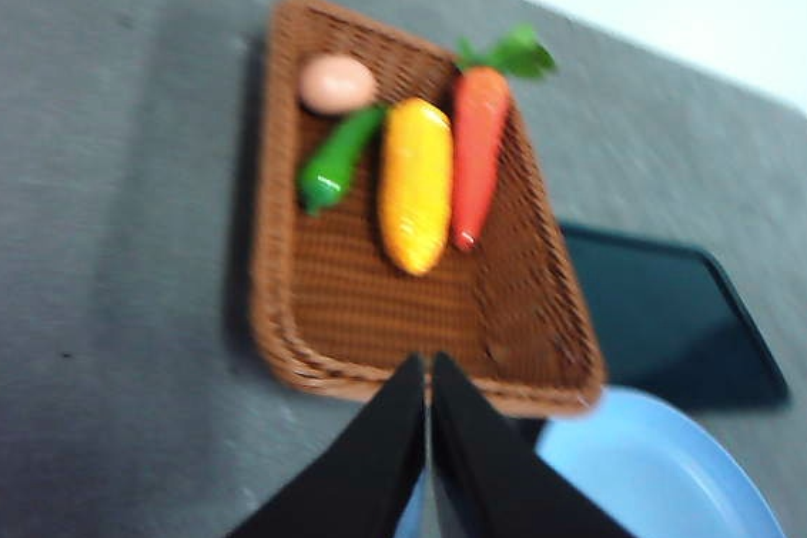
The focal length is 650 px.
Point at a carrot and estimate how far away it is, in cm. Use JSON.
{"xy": [482, 99], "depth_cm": 47.0}
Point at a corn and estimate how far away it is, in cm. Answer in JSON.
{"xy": [415, 179], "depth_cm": 39.8}
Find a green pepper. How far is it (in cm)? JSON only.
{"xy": [324, 179], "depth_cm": 38.1}
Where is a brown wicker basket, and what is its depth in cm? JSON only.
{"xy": [340, 314], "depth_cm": 36.2}
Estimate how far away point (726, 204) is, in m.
0.728
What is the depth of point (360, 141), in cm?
42.1
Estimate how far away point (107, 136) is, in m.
0.377
